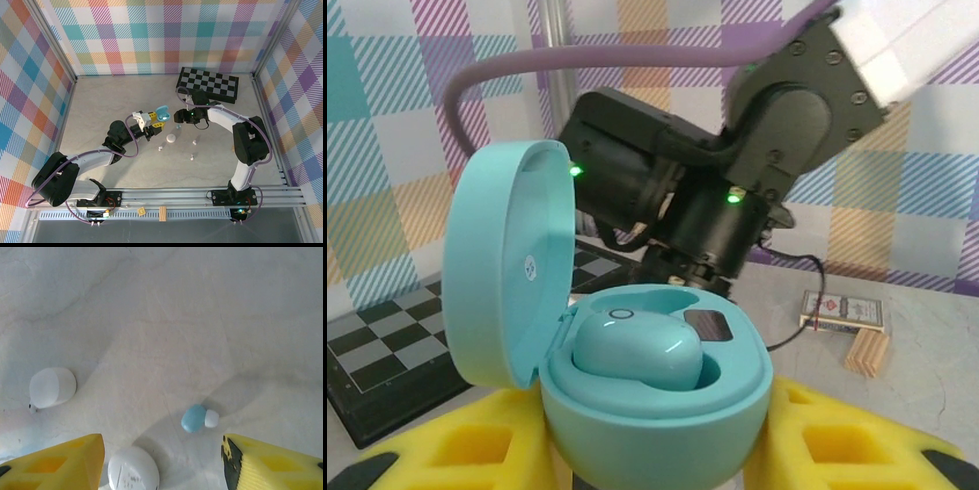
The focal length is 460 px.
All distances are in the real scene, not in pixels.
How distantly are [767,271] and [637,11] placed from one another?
0.454m

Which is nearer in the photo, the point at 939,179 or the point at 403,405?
the point at 403,405

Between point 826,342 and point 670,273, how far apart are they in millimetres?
327

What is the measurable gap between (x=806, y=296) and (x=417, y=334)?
0.443 metres

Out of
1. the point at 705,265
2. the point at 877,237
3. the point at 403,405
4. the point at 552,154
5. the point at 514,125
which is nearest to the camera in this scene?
the point at 552,154

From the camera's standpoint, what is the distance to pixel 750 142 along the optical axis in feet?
0.684

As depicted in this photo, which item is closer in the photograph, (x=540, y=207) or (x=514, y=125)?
(x=540, y=207)

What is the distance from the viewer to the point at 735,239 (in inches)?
9.68

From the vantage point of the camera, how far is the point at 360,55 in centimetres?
51.4

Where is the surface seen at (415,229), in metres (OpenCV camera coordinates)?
(-0.318, -0.021, 0.606)

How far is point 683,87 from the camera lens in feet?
2.375

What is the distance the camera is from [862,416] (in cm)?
6.8

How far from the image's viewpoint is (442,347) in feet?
1.513

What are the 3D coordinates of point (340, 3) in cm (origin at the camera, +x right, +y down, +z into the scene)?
(-34.4, -26.6, 48.9)

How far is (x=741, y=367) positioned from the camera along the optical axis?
7.0 cm

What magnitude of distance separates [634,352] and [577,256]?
0.588 metres

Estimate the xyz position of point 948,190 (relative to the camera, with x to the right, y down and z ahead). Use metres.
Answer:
(0.399, -0.073, 0.606)

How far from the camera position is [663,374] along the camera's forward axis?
0.066 m

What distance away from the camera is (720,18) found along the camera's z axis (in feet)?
2.161

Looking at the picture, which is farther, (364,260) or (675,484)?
(364,260)

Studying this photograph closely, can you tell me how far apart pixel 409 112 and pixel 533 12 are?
299 millimetres

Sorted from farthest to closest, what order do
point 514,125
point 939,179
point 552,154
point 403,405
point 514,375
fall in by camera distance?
point 514,125
point 939,179
point 403,405
point 552,154
point 514,375

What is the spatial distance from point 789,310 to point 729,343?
1.689 ft
